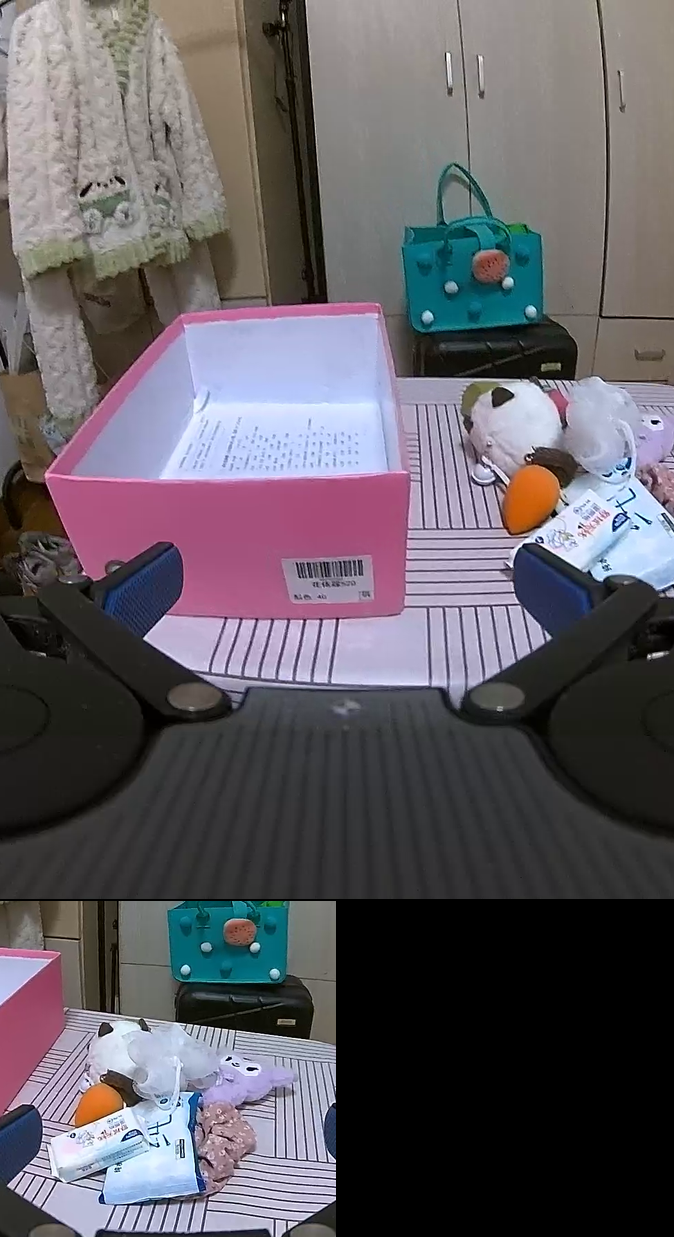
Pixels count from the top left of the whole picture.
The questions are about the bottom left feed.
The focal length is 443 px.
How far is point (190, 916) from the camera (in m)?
1.031
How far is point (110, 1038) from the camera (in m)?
0.433
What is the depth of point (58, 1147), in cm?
34.3
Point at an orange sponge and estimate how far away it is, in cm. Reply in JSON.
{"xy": [99, 1105], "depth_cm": 38.5}
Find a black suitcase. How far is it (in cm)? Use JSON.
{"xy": [245, 1006], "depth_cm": 105.5}
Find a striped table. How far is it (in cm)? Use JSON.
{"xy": [307, 1167], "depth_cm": 36.0}
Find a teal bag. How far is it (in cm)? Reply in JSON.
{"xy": [225, 941], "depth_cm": 104.3}
